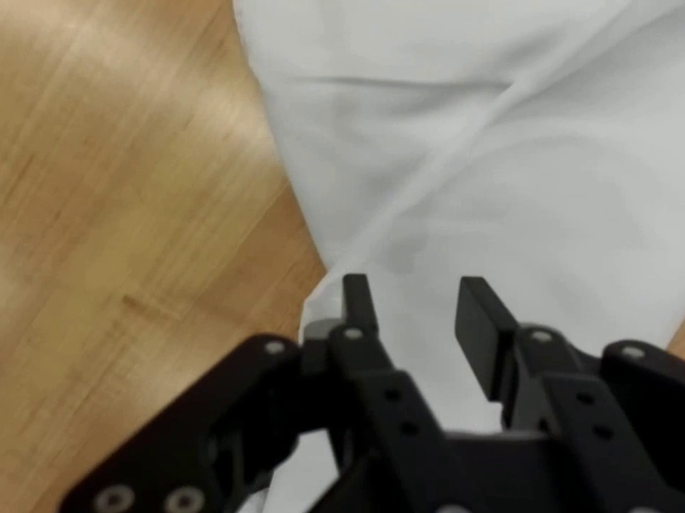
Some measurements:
[INFO] the spot at column 307, row 254 camera distance: 223 millimetres.
[INFO] the spot at column 491, row 84 camera distance: 179 millimetres.
[INFO] the spot at column 275, row 170 camera distance: 212 millimetres.
[INFO] the spot at column 269, row 117 camera distance: 194 millimetres.
[INFO] the spot at column 81, row 278 camera distance: 228 millimetres.
[INFO] the spot at column 22, row 491 camera distance: 268 millimetres.
[INFO] depth of the spot at column 209, row 308: 232 millimetres.
